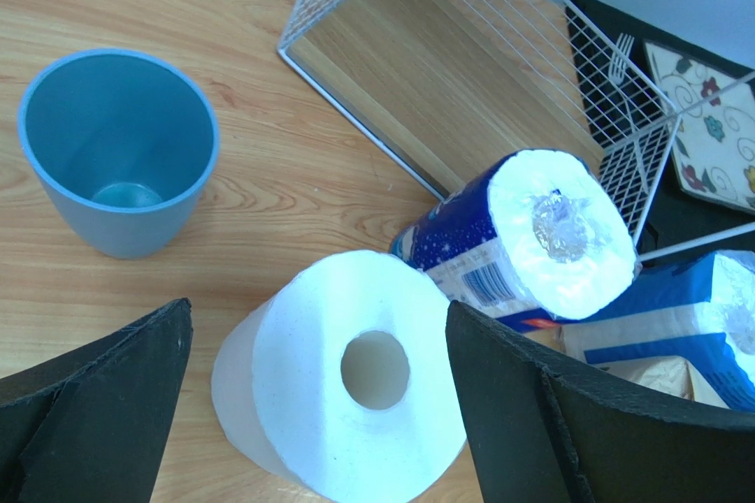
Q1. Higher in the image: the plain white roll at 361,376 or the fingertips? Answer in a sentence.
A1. In the image, the fingertips appear higher than the plain white roll at 361,376.

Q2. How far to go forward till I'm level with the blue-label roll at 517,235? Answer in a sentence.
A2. Moving straight along its axis, the tool tip reaches the level of the blue-label roll at 517,235 after 3.2 in.

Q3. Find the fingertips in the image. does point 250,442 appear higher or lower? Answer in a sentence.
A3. Point 250,442 is lower in the image.

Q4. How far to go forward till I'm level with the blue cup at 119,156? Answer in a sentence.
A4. Moving straight along its axis, the tool tip reaches the level of the blue cup at 119,156 after 5.1 in.

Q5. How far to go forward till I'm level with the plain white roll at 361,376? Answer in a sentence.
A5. Moving straight along its axis, the tool tip reaches the level of the plain white roll at 361,376 after 0.8 in.

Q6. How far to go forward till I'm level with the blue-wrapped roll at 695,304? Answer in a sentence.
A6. Moving straight along its axis, the tool tip reaches the level of the blue-wrapped roll at 695,304 after 3.3 in.

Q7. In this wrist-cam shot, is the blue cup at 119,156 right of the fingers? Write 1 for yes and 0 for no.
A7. 0

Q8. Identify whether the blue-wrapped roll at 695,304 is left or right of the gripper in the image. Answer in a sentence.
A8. Relative to the end effector, the blue-wrapped roll at 695,304 falls on the right.

